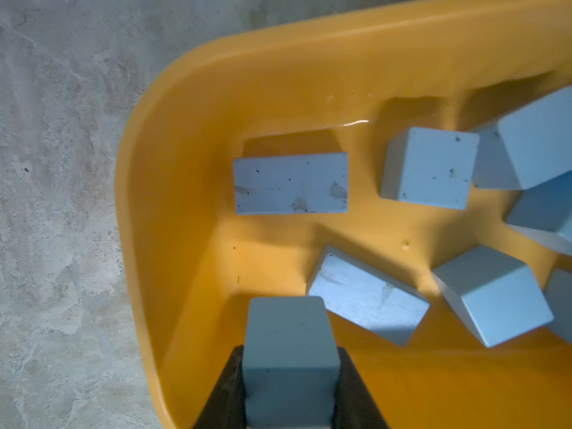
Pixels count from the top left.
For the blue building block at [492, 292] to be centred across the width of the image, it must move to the left.
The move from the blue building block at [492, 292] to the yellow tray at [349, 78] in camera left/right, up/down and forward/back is 6.9 cm left, 8.2 cm up and 1.7 cm back.
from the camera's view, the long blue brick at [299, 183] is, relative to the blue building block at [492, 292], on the left.
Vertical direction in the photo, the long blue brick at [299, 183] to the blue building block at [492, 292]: down.
